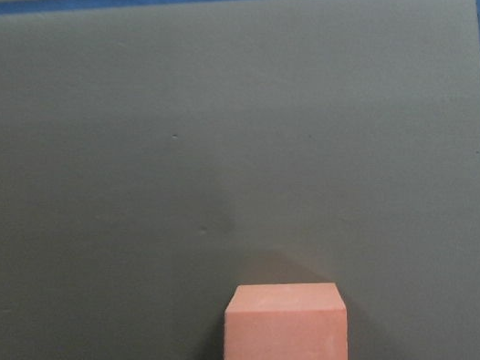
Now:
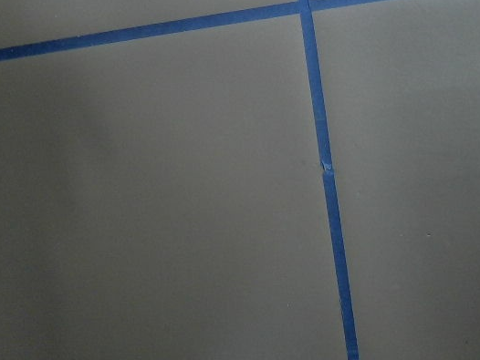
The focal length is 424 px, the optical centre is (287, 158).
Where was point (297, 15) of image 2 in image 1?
out of view
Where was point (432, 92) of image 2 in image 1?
[31, 125]
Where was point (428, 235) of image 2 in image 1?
[7, 309]
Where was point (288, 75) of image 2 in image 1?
out of view
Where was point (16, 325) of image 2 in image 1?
out of view
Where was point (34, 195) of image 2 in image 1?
out of view
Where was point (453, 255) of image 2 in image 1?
[36, 340]
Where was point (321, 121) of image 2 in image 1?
out of view
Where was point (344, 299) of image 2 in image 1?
out of view
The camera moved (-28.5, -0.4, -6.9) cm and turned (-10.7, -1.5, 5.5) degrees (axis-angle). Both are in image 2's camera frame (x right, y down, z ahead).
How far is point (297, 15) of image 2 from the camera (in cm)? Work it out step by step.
Same point in image 1: out of view, so can't triangulate
Estimated depth ≈ 34.5 cm
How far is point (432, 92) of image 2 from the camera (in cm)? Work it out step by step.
Same point in image 1: (31, 125)
Lens distortion: small
Corrected for the turn = (31, 125) rotated by (10.7, 1.5, -5.5) degrees = (33, 69)
Disparity in x = 33 - 432 = -399 px
Pixels from centre = 33 - 287 = -254 px
Depth = (focal length · move right - pixels from centre · move ahead) / disparity = (424 · (-28.5) - (-254) · (-6.9)) / (-399) = (-12084 - 1752.6) / (-399) = -13836.6 / (-399) = 34.7 cm
